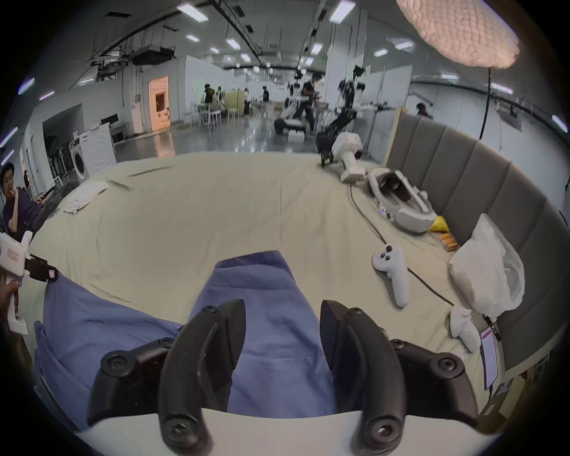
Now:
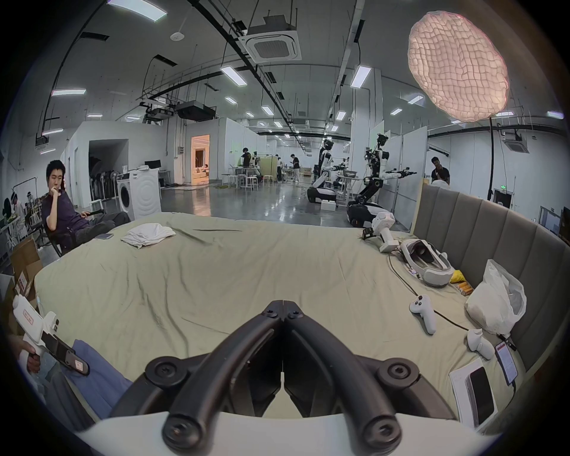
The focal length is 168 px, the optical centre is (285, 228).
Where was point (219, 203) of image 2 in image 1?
[182, 144]
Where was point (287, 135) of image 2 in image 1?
[256, 69]
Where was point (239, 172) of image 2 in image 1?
[201, 110]
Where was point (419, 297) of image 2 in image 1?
[388, 248]
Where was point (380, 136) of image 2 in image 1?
[357, 68]
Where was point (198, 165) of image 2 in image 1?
[159, 109]
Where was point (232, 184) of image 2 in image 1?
[194, 123]
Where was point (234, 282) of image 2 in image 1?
[142, 229]
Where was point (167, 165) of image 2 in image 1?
[125, 117]
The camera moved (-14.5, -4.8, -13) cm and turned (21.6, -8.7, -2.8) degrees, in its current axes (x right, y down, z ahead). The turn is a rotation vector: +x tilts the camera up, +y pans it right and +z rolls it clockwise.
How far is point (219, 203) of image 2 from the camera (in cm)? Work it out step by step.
Match in image 1: (182, 144)
Lens distortion: too large to triangulate
Estimated depth ≈ 357.4 cm
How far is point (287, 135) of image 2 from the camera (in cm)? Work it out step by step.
Match in image 1: (256, 69)
Lens distortion: too large to triangulate
Estimated depth ≈ 627.2 cm
